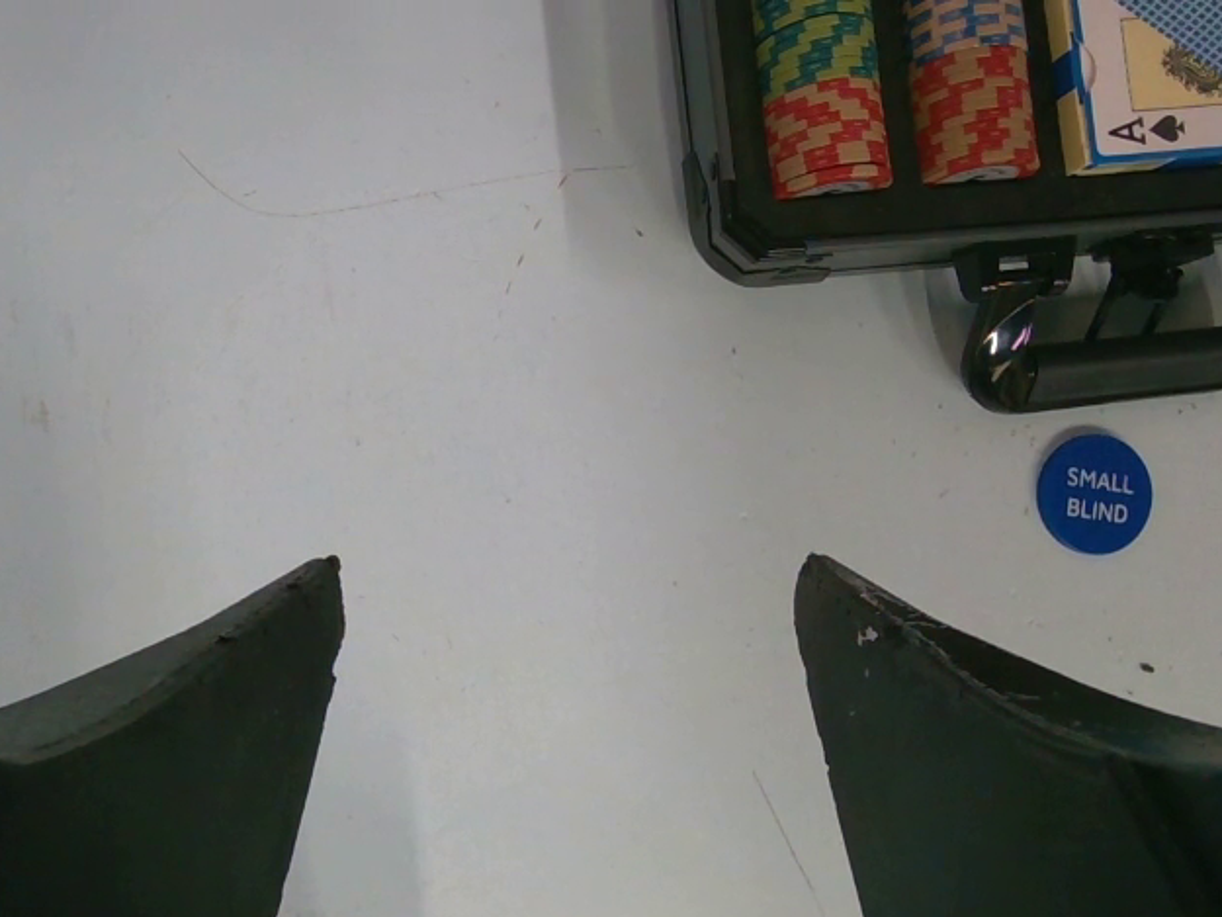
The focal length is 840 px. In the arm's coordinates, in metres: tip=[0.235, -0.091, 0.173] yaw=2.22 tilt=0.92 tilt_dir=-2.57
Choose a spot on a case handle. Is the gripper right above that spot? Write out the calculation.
Case handle: pixel (1054, 376)
Spot straight below the gripper: (524, 541)
Gap right in the image: about 0.197 m
Gap up in the image: about 0.061 m
Image right, in the arm's axes = (cos(yaw), sin(yaw)) = (cos(2.22), sin(2.22)) = (-0.605, 0.797)
Image up, in the arm's axes = (-sin(yaw), cos(yaw)) = (-0.797, -0.605)
Move = gap right * image right + gap up * image up = 0.197 * (-0.605, 0.797) + 0.061 * (-0.797, -0.605) = (-0.168, 0.120) m
Target = tip + move = (0.235, -0.091) + (-0.168, 0.120) = (0.067, 0.029) m
Length of the move = sqrt((-0.168)^2 + 0.120^2) = 0.206 m
Lined up (within 0.02 m)? 0.206 >= 0.02, so no
